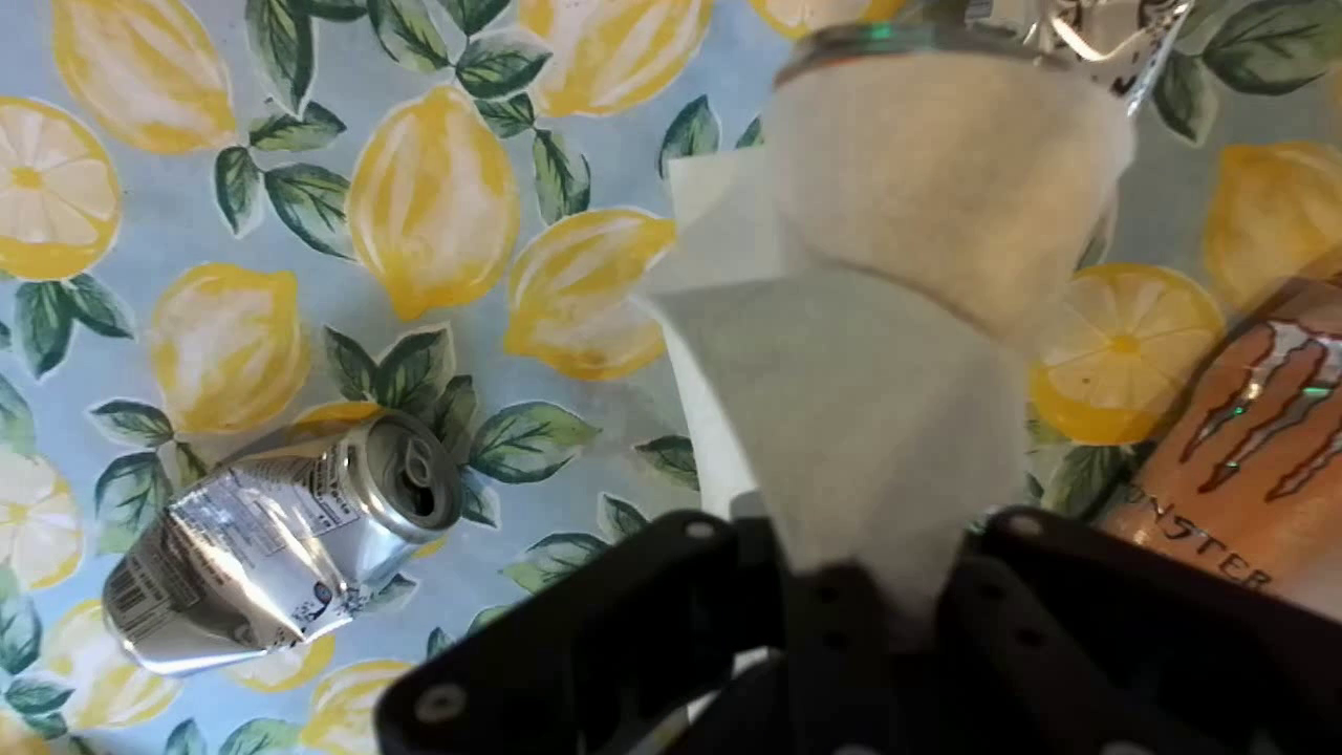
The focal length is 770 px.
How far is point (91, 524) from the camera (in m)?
0.365
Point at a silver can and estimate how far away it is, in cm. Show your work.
Pixel: (289, 541)
Endpoints: (129, 655), (434, 435)
Size in pixels = √((434 − 129)² + (655 − 435)²) = 376 px
True size ≈ 15.1 cm
Depth = focal length × true size ÷ size in pixels = 770 × 15.1 ÷ 376 = 30.9 cm
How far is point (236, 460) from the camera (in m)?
0.321
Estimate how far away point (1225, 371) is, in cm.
29.4
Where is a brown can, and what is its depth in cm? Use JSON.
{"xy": [1248, 451], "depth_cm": 27.7}
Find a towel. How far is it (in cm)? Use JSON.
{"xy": [859, 410], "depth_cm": 13.1}
